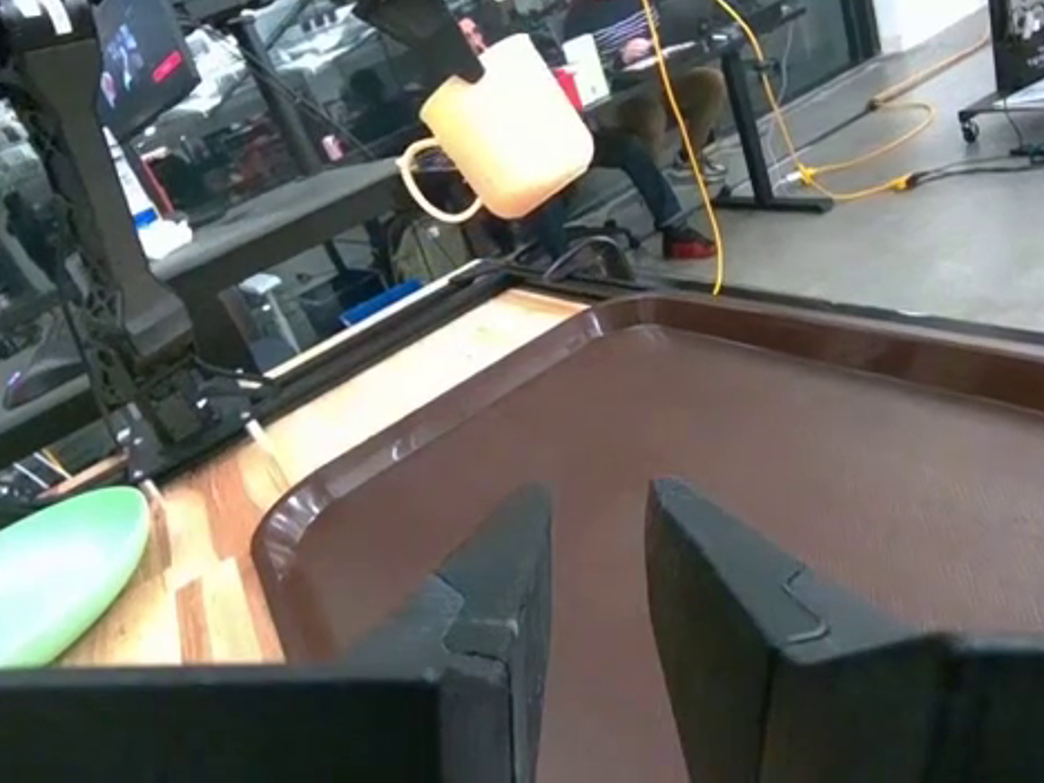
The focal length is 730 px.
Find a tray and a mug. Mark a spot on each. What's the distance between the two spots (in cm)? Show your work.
Tray: pixel (984, 478), depth: about 30.7 cm
Mug: pixel (503, 121), depth: about 44.2 cm
Gap across the image: about 29.1 cm
Depth gap = 44.2 - 30.7 = 13.5 cm
Straight-line distance = sqrt(gap across the image^2 + depth gap^2) = sqrt(29.1^2 + 13.5^2) = 32.1 cm
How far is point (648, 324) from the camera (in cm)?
57.6
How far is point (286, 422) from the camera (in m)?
0.709
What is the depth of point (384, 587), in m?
0.404
